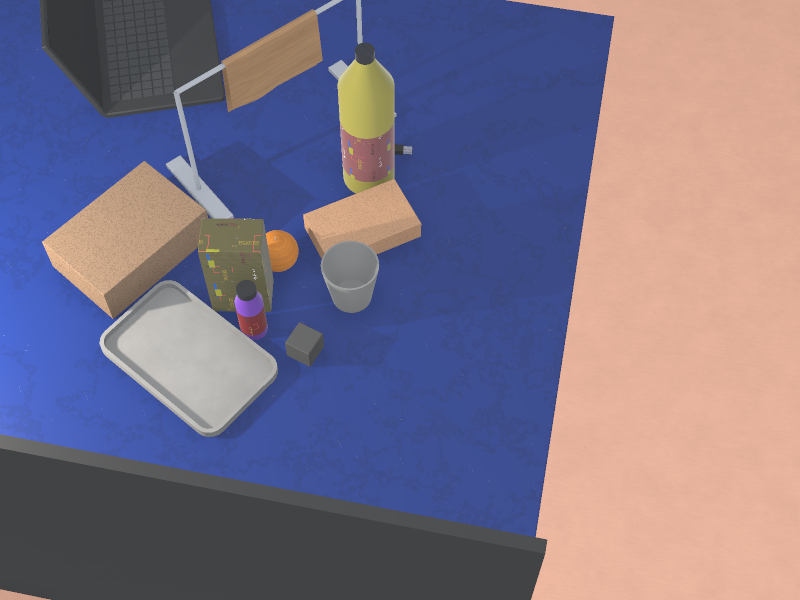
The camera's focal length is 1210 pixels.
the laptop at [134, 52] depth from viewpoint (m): 2.21
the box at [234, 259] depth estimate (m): 1.81
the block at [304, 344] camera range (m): 1.86
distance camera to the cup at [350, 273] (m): 1.96
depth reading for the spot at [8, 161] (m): 2.09
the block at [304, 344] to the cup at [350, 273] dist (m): 0.16
